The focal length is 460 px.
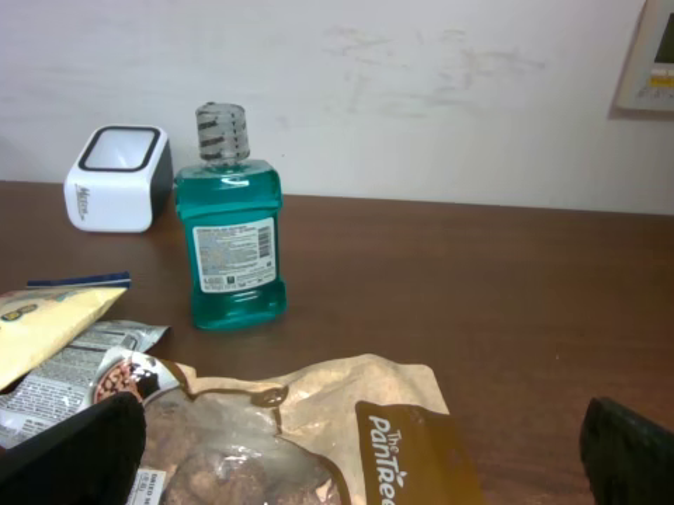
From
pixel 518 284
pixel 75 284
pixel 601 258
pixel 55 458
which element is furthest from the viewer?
pixel 601 258

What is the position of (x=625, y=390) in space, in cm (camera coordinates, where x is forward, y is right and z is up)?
(32.9, 21.7, -10.4)

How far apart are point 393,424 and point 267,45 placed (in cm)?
46.4

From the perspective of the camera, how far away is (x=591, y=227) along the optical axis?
580 mm

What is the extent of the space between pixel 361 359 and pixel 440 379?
2.84 inches

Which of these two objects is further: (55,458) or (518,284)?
(518,284)

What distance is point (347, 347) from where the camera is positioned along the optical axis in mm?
366

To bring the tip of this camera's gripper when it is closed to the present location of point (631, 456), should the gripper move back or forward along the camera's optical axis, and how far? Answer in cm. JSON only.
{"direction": "back", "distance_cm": 2.0}

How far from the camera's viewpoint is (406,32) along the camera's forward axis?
533 millimetres

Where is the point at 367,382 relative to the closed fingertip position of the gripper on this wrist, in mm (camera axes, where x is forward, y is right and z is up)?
(189, 14, -46)

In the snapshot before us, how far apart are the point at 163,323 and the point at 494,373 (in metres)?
0.27

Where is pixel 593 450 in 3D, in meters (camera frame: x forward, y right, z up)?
(0.088, 0.051, -0.040)

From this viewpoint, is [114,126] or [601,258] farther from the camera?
[114,126]

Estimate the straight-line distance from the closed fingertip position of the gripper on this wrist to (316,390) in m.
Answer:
0.20

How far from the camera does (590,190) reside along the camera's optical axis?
0.62 metres

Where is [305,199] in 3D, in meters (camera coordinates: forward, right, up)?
(0.621, -0.042, 0.071)

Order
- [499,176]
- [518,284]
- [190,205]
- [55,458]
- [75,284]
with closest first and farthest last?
[55,458] → [190,205] → [75,284] → [518,284] → [499,176]

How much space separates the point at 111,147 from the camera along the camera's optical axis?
531 mm

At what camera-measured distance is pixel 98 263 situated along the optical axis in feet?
1.52

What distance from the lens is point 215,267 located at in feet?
1.13

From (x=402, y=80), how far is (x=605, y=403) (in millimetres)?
534

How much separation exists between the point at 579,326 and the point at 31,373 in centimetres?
41.5

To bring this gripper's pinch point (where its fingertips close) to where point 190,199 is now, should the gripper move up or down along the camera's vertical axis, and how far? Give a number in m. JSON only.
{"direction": "up", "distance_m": 0.071}

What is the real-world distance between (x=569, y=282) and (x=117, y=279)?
0.42 metres

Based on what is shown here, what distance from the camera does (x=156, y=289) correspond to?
428 mm

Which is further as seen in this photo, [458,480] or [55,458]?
[458,480]

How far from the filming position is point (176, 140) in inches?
23.97
